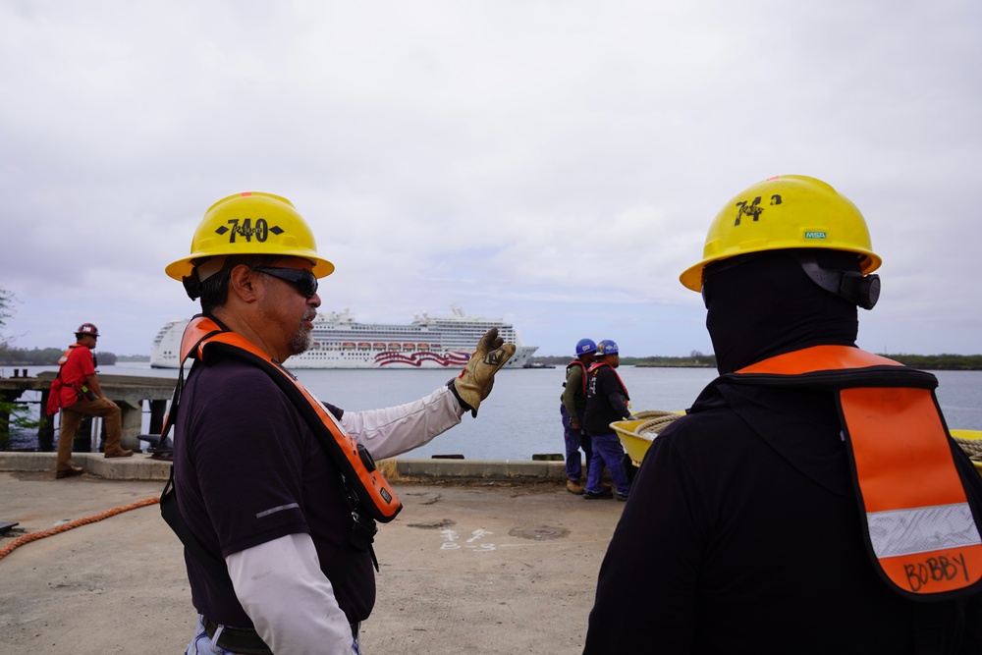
> Tell me the distance from the viewpoint to the tan work glove. In m, please. Roughly is fine. Format: JSON
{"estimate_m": 1.8}
> From where this photo was taken, how far away is the yellow hard hat at pixel (785, 224), in m? Roughly is fine. Format: JSON
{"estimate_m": 1.3}
> Is the camera more than 0.75 meters away from the point at (244, 486)? Format: JSON
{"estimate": true}
